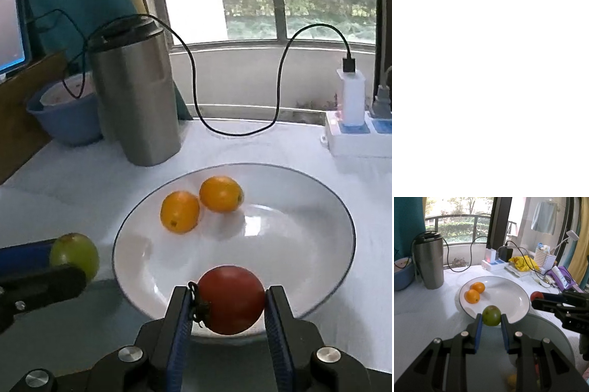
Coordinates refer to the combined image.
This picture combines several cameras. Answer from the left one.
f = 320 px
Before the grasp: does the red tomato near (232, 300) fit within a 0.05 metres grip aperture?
yes
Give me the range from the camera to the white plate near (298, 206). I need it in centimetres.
It's about 26.3 centimetres away.
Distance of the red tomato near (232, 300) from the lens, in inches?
Roughly 4.4 inches.
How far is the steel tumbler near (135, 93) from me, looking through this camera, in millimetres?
I'd say 307 millimetres.
